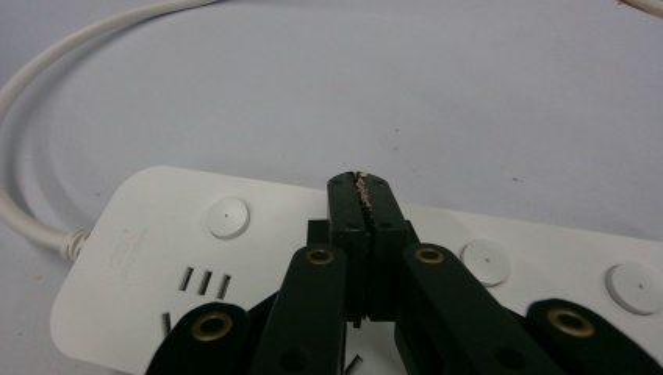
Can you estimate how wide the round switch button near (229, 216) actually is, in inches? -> 0.6 inches
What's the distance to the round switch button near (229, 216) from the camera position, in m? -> 0.114 metres
